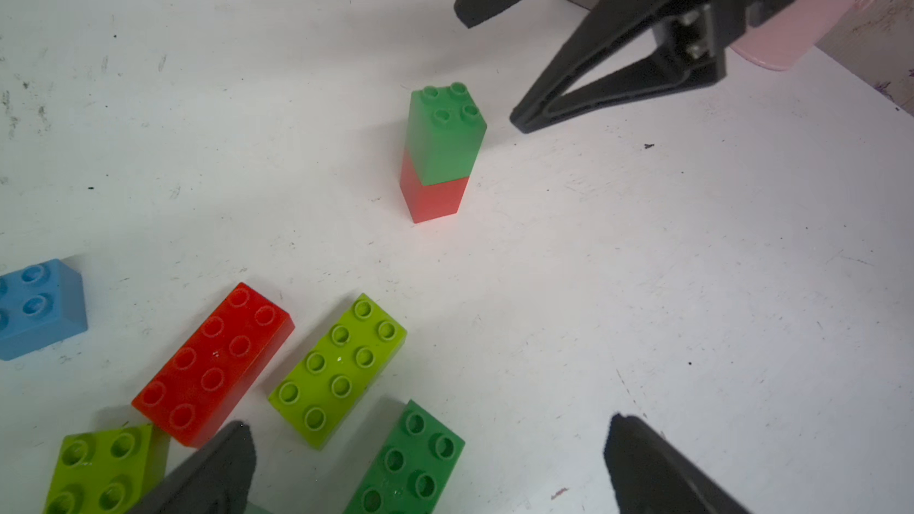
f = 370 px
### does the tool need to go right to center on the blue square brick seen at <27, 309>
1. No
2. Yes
1

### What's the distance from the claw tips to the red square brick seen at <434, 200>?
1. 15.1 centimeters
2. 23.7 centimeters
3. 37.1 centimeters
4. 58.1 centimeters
1

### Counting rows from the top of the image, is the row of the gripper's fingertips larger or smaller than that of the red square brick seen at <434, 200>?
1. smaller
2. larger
2

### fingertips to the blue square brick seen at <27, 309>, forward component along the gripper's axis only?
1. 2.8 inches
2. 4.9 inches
1

